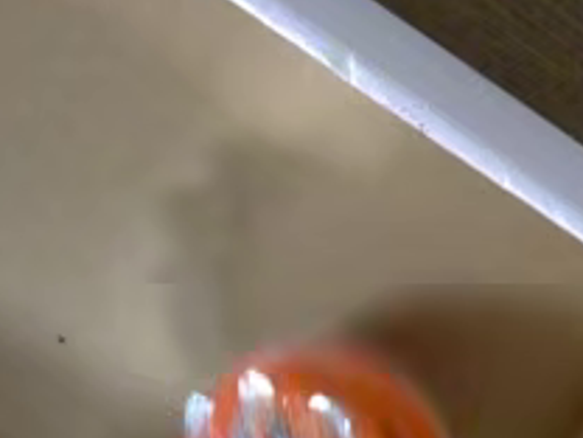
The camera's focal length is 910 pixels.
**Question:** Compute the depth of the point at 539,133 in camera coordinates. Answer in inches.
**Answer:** 6.4 in

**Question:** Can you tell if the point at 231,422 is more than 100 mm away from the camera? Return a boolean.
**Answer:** true

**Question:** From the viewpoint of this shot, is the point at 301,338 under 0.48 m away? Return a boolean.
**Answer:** true

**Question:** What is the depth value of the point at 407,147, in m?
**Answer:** 0.191 m

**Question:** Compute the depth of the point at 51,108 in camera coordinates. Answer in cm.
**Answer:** 20.3 cm

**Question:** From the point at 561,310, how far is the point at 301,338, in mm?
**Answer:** 58 mm

